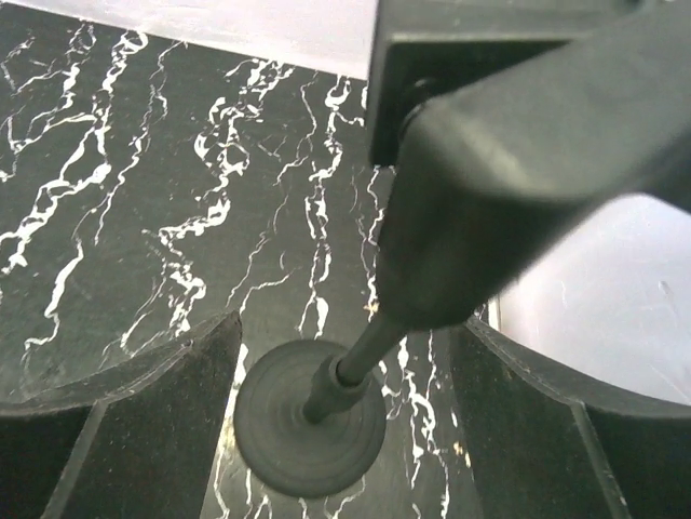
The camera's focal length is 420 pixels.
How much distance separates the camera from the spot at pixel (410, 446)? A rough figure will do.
It's 31 cm away.
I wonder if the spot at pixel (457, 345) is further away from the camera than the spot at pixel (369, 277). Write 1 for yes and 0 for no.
0
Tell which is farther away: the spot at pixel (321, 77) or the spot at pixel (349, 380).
The spot at pixel (321, 77).
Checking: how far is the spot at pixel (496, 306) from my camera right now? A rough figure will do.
Close to 38 cm.
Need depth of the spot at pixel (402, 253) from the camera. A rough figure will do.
5 cm, roughly.
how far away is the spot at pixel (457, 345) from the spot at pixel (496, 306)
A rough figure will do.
It's about 27 cm.
